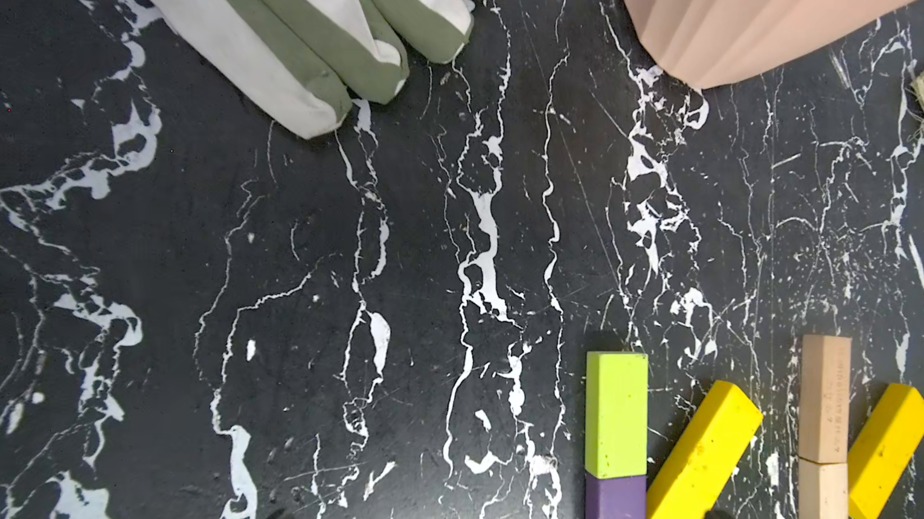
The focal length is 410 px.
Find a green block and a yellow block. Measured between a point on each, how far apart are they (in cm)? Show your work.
Green block: at (616, 371), depth ≈ 21.3 cm
Yellow block: at (697, 469), depth ≈ 22.7 cm
Difference in the image plane ≈ 7.3 cm
Depth difference = 22.7 - 21.3 = 1.4 cm
Straight-line distance = sqrt(difference in the image plane^2 + depth difference^2) = sqrt(7.3^2 + 1.4^2) = 7.4 cm
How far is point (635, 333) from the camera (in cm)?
23.5
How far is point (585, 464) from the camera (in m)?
0.223
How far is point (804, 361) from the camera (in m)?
0.270
